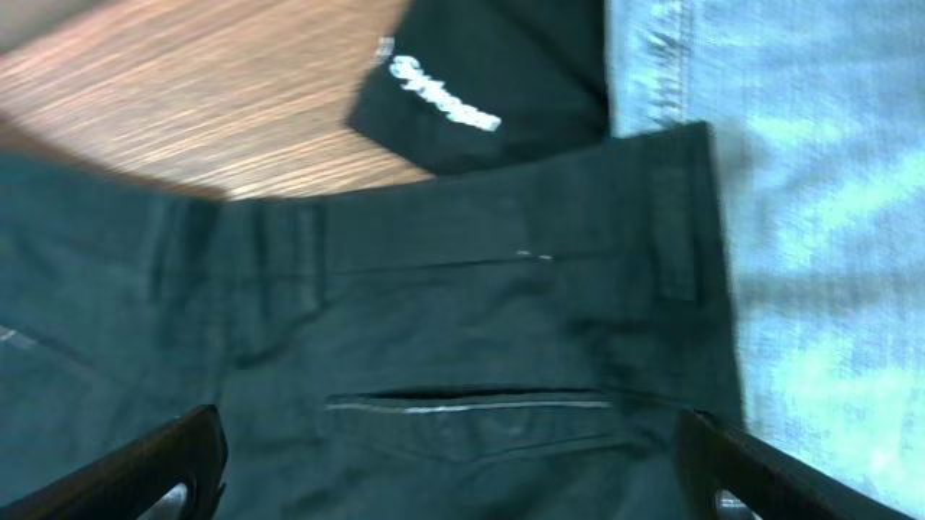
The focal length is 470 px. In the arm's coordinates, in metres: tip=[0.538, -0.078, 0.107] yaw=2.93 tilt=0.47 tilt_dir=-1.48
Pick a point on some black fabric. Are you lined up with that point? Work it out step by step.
Black fabric: pixel (448, 338)
Spot straight below the gripper: (496, 344)
Error right in the image: about -0.022 m
Error up in the image: about 0.001 m
Image right, in the arm's axes = (cos(yaw), sin(yaw)) = (cos(2.93), sin(2.93)) = (-0.978, 0.210)
Image up, in the arm's axes = (-sin(yaw), cos(yaw)) = (-0.210, -0.978)
Move = error right * image right + error up * image up = -0.022 * (-0.978, 0.210) + 0.001 * (-0.210, -0.978) = (0.021, -0.006) m
Goal = tip + move = (0.538, -0.078) + (0.021, -0.006) = (0.559, -0.084) m
Distance to move = sqrt(0.021^2 + (-0.006)^2) = 0.022 m
Lined up (within 0.02 m)? 0.022 >= 0.02, so no
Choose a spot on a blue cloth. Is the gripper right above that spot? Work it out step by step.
Blue cloth: pixel (798, 72)
Spot straight below the gripper: (496, 344)
Error right in the image: about 0.104 m
Error up in the image: about 0.099 m
Image right, in the arm's axes = (cos(yaw), sin(yaw)) = (cos(2.93), sin(2.93)) = (-0.978, 0.210)
Image up, in the arm's axes = (-sin(yaw), cos(yaw)) = (-0.210, -0.978)
Move = error right * image right + error up * image up = 0.104 * (-0.978, 0.210) + 0.099 * (-0.210, -0.978) = (-0.123, -0.075) m
Goal = tip + move = (0.538, -0.078) + (-0.123, -0.075) = (0.415, -0.153) m
Distance to move = sqrt((-0.123)^2 + (-0.075)^2) = 0.144 m
Lined up (within 0.02 m)? 0.144 >= 0.02, so no
